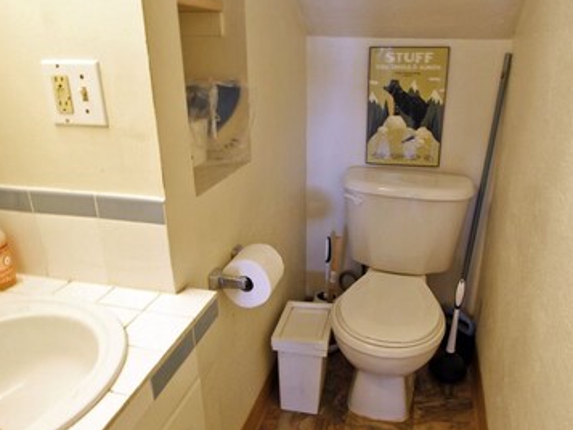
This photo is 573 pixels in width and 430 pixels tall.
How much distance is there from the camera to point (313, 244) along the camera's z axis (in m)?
2.15

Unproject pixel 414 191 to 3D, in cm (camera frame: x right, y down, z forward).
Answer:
(49, -9, 166)

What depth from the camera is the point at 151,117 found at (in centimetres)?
86

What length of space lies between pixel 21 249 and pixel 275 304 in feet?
2.94

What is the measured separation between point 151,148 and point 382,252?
1136 mm

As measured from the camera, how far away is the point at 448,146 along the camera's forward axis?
5.99 feet

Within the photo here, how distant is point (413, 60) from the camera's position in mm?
1762

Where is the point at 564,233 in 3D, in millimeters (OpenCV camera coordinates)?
(566, 38, 867)

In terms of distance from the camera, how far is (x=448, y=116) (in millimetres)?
1794

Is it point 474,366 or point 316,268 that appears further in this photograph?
point 316,268

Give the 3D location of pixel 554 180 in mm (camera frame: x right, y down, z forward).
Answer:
(613, -78, 977)

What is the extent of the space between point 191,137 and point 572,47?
2.96ft

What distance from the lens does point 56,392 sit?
845 millimetres

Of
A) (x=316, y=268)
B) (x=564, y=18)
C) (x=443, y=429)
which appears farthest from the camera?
(x=316, y=268)

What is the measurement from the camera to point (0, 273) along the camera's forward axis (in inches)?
39.1

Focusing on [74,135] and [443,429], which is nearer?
[74,135]

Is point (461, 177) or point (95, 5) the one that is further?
point (461, 177)

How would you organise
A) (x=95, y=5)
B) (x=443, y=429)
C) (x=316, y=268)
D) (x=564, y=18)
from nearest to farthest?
(x=95, y=5) < (x=564, y=18) < (x=443, y=429) < (x=316, y=268)

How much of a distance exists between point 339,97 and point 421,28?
413mm

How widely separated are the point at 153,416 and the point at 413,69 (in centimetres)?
154

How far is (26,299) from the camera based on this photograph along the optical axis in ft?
3.10

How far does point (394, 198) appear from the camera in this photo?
5.54 feet

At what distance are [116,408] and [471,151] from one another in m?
1.61
